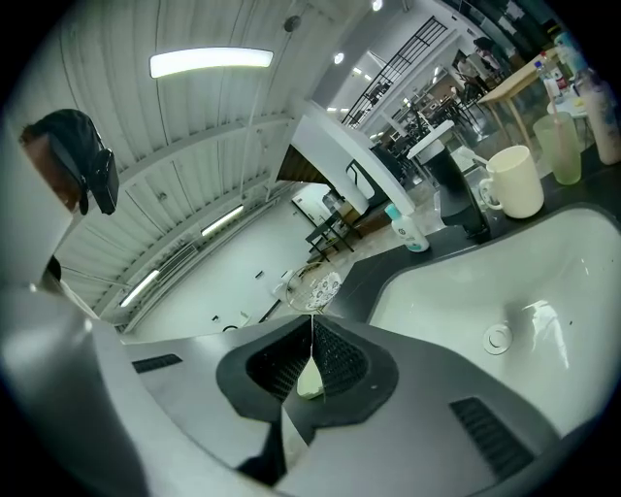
Operator: whats closer to the camera pixel 365,193 or pixel 320,181
Use a full sentence.
Robot: Looking at pixel 365,193 and pixel 320,181, what sits nearer the lens is pixel 365,193.
Operator: Please give distance of pixel 302,176 from pixel 320,181. Use a full sentence.
Robot: From pixel 302,176 to pixel 320,181 it is 0.73 meters.
Operator: Between the small bottle near 412,232 and pixel 193,306, how far is it? Use a full sentence.
Robot: The vector from pixel 193,306 to the small bottle near 412,232 has a length of 4.56 meters.
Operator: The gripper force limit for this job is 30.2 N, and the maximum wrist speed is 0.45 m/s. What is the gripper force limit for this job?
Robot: 30.2 N
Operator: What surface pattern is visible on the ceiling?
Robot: The ceiling has a ribbed pattern of parallel lines.
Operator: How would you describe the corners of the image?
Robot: The corners are dark, as the wide-angle view fades to black around its edges.
Operator: Tell me if the small bottle near 412,232 is beyond 0.1 meters from the camera. True or false?
Robot: true
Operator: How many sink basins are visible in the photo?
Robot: One basin.
